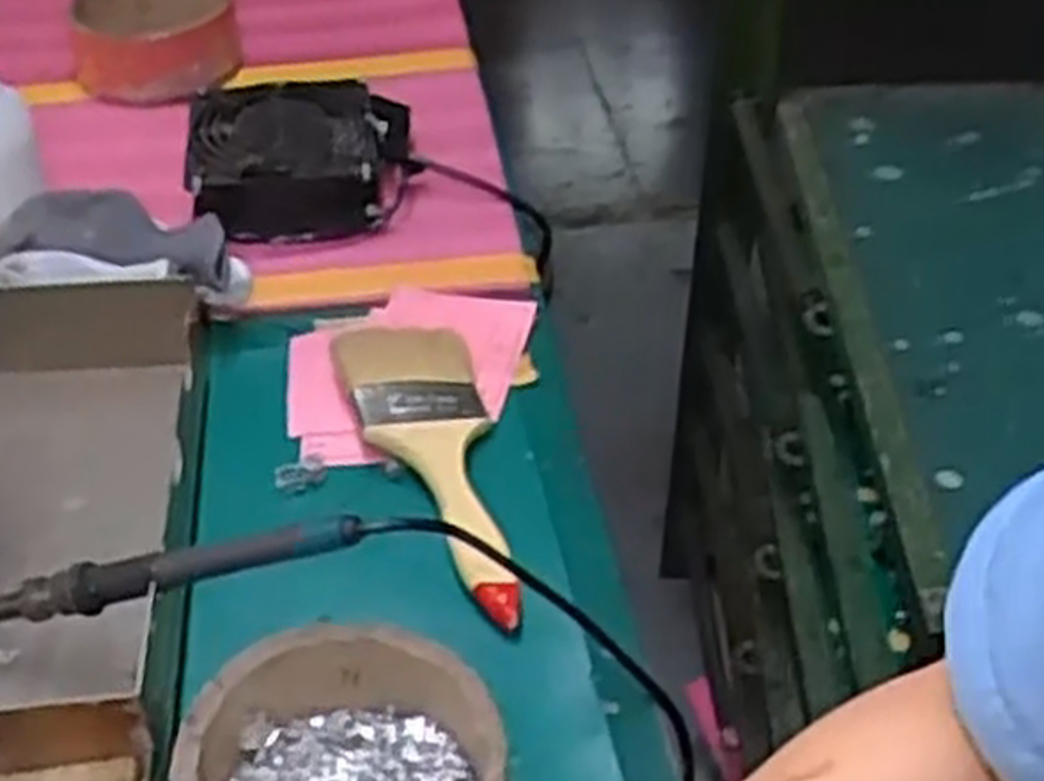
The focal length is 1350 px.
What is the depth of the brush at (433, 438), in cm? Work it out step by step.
Edges: (404, 327), (508, 635)
Real size across the view ~ 16.4 cm
Size in pixels = sqrt((508 - 404)**2 + (635 - 327)**2) = 325 px
Distance from the camera = focal length * real size / size in pixels = 1350 * 16.4 / 325 = 68.1 cm
